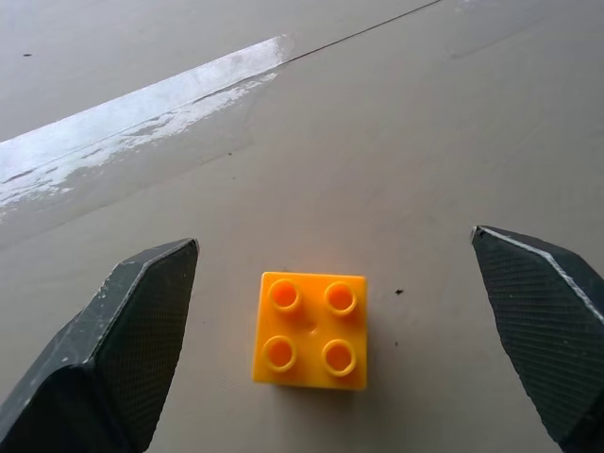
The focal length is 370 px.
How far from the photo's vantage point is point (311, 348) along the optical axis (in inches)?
4.12

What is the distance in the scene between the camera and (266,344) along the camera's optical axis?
0.104 metres

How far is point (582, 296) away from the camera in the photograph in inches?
2.45

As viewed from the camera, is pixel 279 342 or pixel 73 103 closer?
pixel 279 342

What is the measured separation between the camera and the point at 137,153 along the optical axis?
0.176m

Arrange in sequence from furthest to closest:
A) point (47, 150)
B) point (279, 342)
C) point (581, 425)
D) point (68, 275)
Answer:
point (47, 150)
point (68, 275)
point (279, 342)
point (581, 425)

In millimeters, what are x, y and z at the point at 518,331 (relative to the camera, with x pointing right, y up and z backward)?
(48, -23, -81)

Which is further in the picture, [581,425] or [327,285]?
[327,285]

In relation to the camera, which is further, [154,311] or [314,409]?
[314,409]

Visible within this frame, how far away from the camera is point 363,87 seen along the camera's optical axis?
183 mm

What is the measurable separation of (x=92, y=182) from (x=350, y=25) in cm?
15.7

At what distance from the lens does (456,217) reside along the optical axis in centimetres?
15.0

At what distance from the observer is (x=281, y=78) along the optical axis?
190 mm

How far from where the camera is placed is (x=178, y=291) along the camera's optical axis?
85 mm

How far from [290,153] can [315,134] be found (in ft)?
0.051

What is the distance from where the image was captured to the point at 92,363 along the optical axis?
55 mm

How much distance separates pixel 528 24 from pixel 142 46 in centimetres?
21.1

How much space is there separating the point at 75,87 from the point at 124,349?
7.50 inches

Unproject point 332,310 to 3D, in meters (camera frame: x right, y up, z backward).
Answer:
(0.008, -0.024, -0.105)

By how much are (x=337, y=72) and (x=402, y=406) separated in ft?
0.507

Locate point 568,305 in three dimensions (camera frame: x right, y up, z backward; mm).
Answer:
(47, -14, -65)

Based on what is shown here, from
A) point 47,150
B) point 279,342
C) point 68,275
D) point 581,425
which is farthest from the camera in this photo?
point 47,150

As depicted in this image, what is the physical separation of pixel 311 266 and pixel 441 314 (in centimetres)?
5.0
